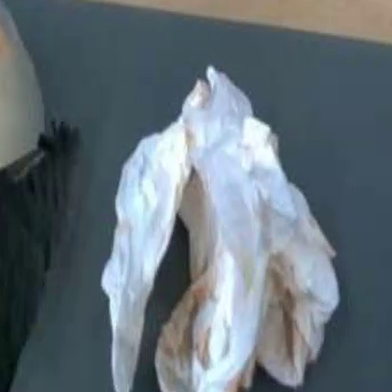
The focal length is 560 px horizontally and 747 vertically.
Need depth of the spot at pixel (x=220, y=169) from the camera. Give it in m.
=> roughly 0.141 m
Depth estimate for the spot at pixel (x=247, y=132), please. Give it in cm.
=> roughly 14.3 cm
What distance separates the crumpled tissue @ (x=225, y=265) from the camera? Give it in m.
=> roughly 0.135 m
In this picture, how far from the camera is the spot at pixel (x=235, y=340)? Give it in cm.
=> roughly 13.3 cm
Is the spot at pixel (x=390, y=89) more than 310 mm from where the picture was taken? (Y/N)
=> N
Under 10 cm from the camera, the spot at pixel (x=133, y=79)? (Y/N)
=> N
